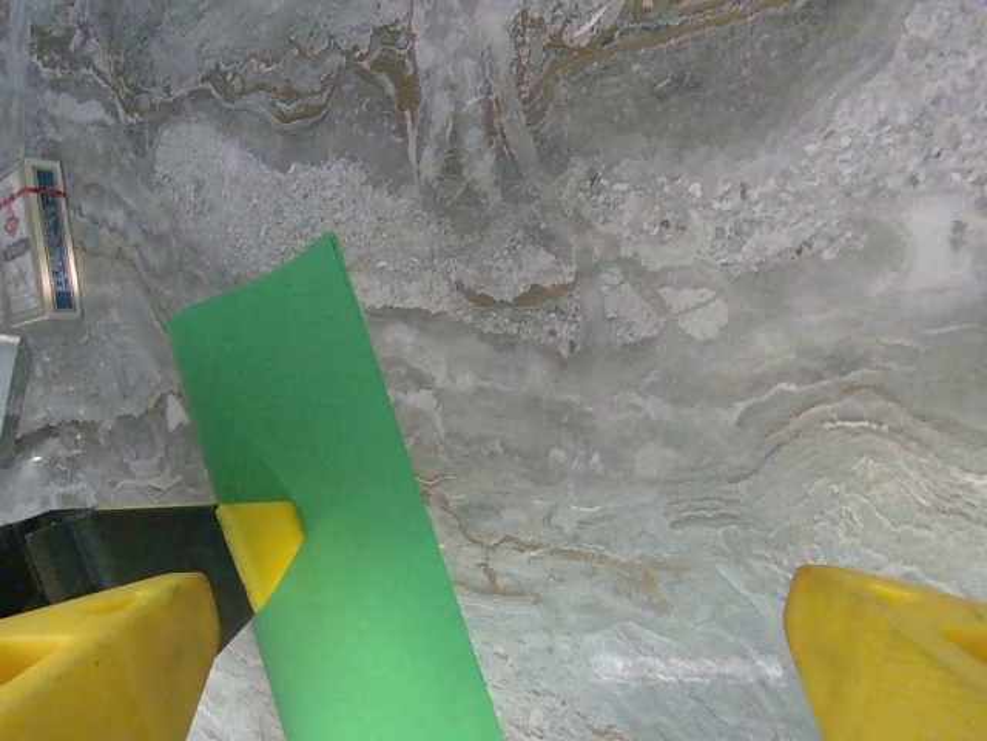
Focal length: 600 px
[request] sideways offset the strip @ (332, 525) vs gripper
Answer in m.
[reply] Around 0.063 m to the left.
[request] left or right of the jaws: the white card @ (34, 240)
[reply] Looks like left.
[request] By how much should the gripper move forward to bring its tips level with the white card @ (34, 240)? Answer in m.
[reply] 0.261 m along the approach axis.
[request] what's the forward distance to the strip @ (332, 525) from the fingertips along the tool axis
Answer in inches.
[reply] About 4.4 in, forward only.
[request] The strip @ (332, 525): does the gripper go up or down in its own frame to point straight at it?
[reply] Move the gripper down.
